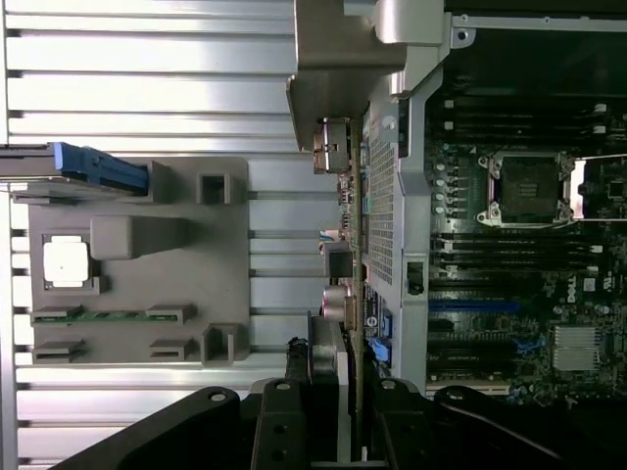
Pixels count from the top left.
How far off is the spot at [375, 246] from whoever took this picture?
Roughly 31.3 centimeters.

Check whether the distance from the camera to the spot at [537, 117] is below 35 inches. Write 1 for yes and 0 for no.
1

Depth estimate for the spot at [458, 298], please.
Roughly 38.2 centimeters.

